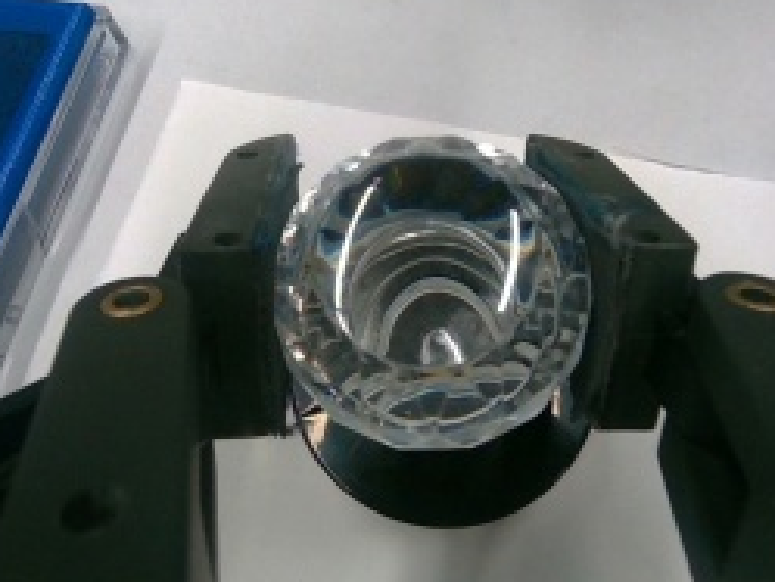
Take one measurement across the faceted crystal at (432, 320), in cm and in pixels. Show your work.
Actual span ≈ 4.3 cm
Endpoints: (432, 138), (432, 446)
Span in pixels = 446 − 138 = 308 px
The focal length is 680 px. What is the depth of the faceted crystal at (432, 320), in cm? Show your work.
Distance from the camera = focal length × actual span ÷ span in pixels = 680 × 4.3 ÷ 308 = 9.5 cm
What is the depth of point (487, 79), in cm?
15.2
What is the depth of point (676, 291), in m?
0.08
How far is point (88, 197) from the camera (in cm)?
15.1
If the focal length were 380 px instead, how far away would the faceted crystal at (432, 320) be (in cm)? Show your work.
Distance from the camera = focal length × actual span ÷ span in pixels = 380 × 4.3 ÷ 308 = 5.3 cm
